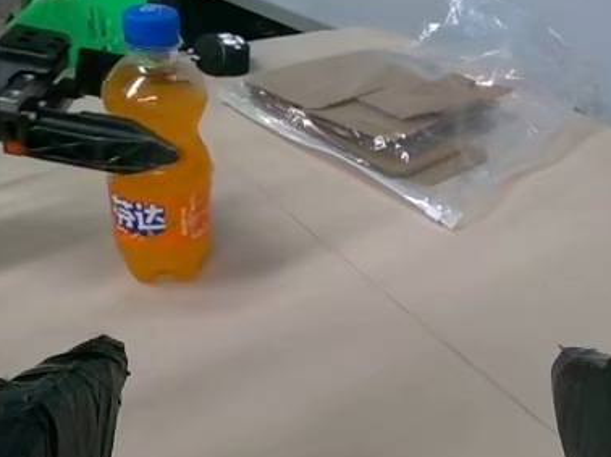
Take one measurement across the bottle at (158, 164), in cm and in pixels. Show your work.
Real size ≈ 14.3 cm
Edges: (148, 3), (166, 274)
Size in pixels = √((166 − 148)² + (274 − 3)²) = 272 px
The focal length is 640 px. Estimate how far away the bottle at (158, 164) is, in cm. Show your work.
Depth = focal length × real size / size in pixels = 640 × 14.3 / 272 = 33.6 cm
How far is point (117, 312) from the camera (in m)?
0.363
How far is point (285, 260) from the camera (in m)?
0.409
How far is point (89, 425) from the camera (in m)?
0.085
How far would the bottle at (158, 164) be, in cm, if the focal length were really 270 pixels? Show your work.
Depth = focal length × real size / size in pixels = 270 × 14.3 / 272 = 14.2 cm
